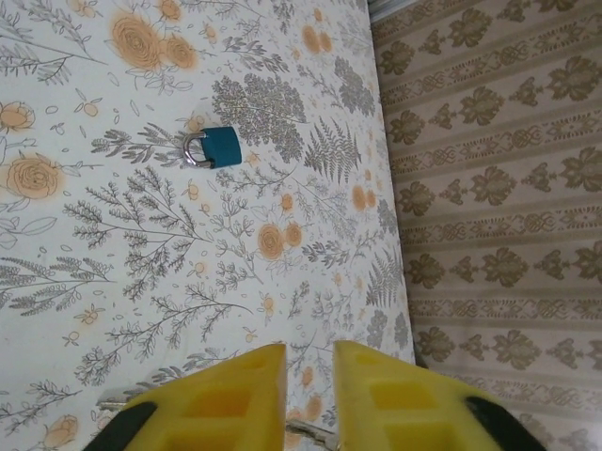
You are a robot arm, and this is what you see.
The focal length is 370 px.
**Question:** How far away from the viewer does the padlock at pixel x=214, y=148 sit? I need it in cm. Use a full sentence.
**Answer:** Along the camera's viewing axis, the padlock at pixel x=214, y=148 is 33.5 cm out.

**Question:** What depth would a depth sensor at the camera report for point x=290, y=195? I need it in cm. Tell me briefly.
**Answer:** The camera's distance to point x=290, y=195 comes out to 43.6 cm.

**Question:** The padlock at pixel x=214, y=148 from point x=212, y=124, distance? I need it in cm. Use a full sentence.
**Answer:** Between the padlock at pixel x=214, y=148 and point x=212, y=124, the distance is 3.4 cm.

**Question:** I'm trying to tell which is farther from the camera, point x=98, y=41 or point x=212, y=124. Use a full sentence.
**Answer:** Measured from the camera, the farther of point x=98, y=41 and point x=212, y=124 is point x=212, y=124.

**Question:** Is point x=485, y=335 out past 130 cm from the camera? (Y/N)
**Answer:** N

